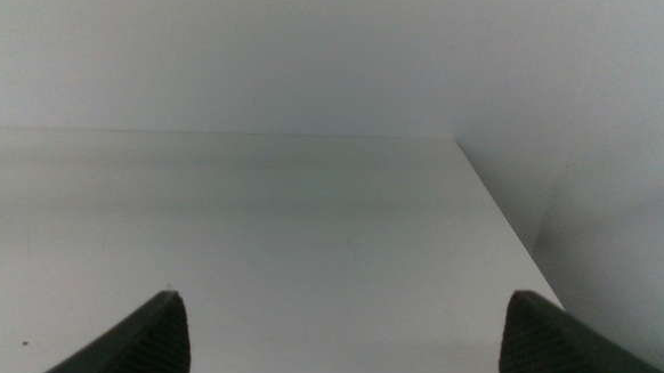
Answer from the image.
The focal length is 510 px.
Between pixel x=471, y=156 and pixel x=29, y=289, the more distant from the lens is pixel x=471, y=156.
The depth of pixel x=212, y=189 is 517 mm.
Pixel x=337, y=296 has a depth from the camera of 385 mm.
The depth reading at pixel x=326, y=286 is 393 mm.
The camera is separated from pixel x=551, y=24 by 606 mm.
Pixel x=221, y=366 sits 317 mm from the camera.
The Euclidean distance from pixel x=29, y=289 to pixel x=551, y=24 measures 588 mm.
